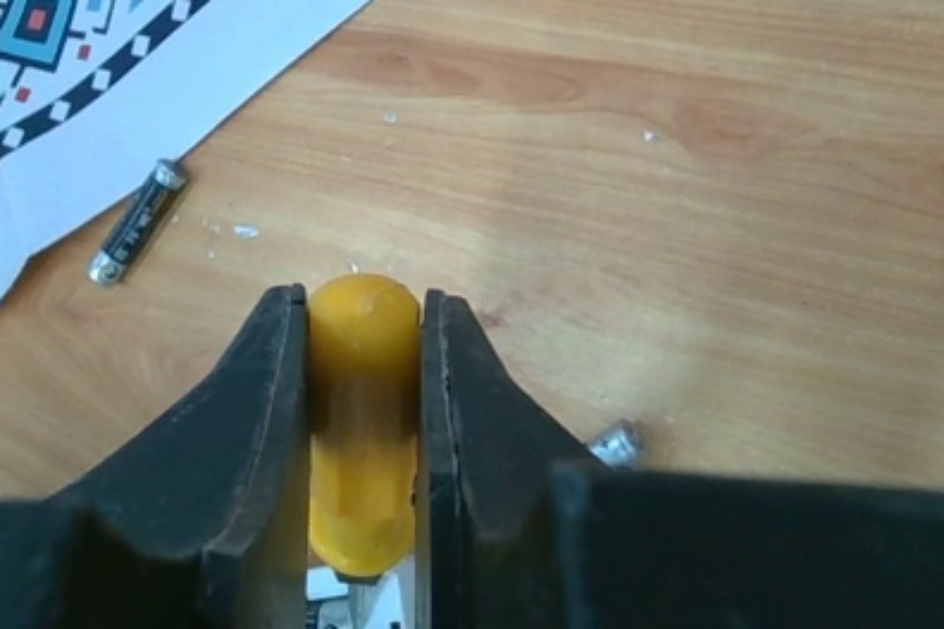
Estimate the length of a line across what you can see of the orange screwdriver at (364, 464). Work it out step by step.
Real size ≈ 4.2 cm
Edges: (364, 275), (364, 580)
Size in the image = 580 - 275 = 305 px
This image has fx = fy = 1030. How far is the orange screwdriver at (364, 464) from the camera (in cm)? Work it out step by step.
Distance = focal length · real size / size in the image = 1030 · 4.2 / 305 = 14.2 cm
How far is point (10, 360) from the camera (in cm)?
33.1
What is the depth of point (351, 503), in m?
0.133
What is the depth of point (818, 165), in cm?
21.1
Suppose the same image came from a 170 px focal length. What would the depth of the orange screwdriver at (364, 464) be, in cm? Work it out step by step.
Distance = focal length · real size / size in the image = 170 · 4.2 / 305 = 2.3 cm
